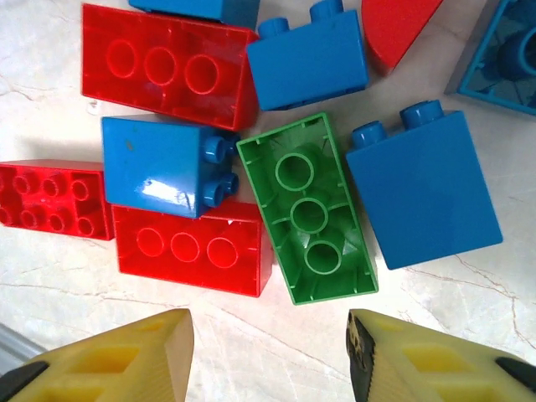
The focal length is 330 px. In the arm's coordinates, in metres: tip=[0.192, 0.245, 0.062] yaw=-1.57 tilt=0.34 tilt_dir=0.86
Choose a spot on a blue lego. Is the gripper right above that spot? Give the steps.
Blue lego: pixel (420, 179)
Where the gripper would land: (291, 276)
Offset right in the image ≈ 0.038 m
Offset up in the image ≈ 0.040 m
Image right, in the arm's axes = (cos(yaw), sin(yaw)) = (cos(-1.57), sin(-1.57)) = (0.001, -1.000)
Image up, in the arm's axes = (-sin(yaw), cos(yaw)) = (1.000, 0.001)
Move = offset right · image right + offset up · image up = 0.038 · (0.001, -1.000) + 0.040 · (1.000, 0.001) = (0.040, -0.038) m
Goal = tip + move = (0.192, 0.245) + (0.040, -0.038) = (0.232, 0.207) m
Distance to move = √(0.040² + (-0.038)²) = 0.055 m
Lined up (within 0.02 m)? 0.055 ≥ 0.02, so no
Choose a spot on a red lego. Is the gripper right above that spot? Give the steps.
Red lego: pixel (166, 64)
Where the gripper would land: (291, 276)
Offset right in the image ≈ -0.045 m
Offset up in the image ≈ 0.076 m
Image right, in the arm's axes = (cos(yaw), sin(yaw)) = (cos(-1.57), sin(-1.57)) = (0.001, -1.000)
Image up, in the arm's axes = (-sin(yaw), cos(yaw)) = (1.000, 0.001)
Move = offset right · image right + offset up · image up = -0.045 · (0.001, -1.000) + 0.076 · (1.000, 0.001) = (0.076, 0.045) m
Goal = tip + move = (0.192, 0.245) + (0.076, 0.045) = (0.268, 0.290) m
Distance to move = √(0.076² + 0.045²) = 0.088 m
Lined up (within 0.02 m)? 0.088 ≥ 0.02, so no
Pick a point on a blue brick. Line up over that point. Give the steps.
Blue brick: pixel (168, 167)
Where the gripper would land: (291, 276)
Offset right in the image ≈ -0.040 m
Offset up in the image ≈ 0.042 m
Image right, in the arm's axes = (cos(yaw), sin(yaw)) = (cos(-1.57), sin(-1.57)) = (0.001, -1.000)
Image up, in the arm's axes = (-sin(yaw), cos(yaw)) = (1.000, 0.001)
Move = offset right · image right + offset up · image up = -0.040 · (0.001, -1.000) + 0.042 · (1.000, 0.001) = (0.042, 0.040) m
Goal = tip + move = (0.192, 0.245) + (0.042, 0.040) = (0.234, 0.285) m
Distance to move = √(0.042² + 0.040²) = 0.058 m
Already lined up (within 0.02 m)? 0.058 ≥ 0.02, so no
